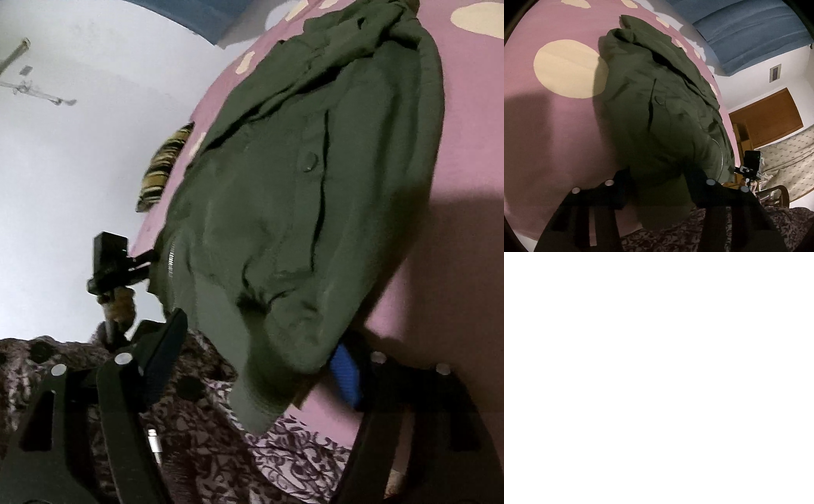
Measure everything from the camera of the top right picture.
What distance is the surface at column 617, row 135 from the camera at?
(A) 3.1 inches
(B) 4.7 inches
B
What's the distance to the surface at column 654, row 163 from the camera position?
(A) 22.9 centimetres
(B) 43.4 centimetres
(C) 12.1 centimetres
C
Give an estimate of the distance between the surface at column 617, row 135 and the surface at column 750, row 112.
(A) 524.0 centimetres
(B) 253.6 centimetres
B
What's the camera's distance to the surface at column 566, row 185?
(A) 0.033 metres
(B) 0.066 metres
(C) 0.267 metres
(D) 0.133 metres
B
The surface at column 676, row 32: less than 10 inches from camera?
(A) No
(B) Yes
A
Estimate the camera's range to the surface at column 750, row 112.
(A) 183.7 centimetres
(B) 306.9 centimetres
A
